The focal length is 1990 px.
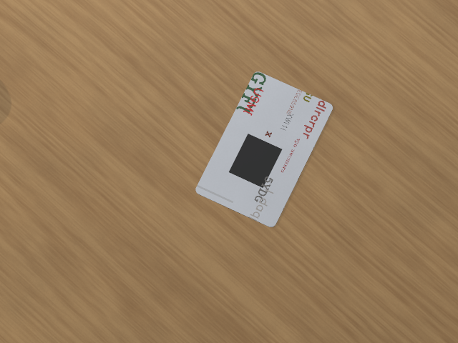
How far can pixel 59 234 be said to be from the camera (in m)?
1.22

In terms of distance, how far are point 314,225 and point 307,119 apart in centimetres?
6.7

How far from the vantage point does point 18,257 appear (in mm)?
1214

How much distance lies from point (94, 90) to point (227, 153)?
93 mm

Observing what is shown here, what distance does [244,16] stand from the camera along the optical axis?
4.080ft

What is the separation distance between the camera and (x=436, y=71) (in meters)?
1.23

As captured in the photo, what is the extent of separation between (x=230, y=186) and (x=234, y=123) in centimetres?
4.0

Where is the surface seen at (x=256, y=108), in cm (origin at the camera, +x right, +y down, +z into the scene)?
(1.7, -3.9, 122.7)

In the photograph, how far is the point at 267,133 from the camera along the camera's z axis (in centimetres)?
122.3

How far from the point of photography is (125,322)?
1199 millimetres

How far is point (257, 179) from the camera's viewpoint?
121.6 cm

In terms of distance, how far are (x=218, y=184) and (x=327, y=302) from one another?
3.88 inches

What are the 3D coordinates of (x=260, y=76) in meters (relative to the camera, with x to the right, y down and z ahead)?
(0.019, -0.059, 1.232)

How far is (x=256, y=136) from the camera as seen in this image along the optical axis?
1223 mm

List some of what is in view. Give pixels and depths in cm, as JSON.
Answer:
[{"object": "card", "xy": [264, 149], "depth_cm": 122.0}]
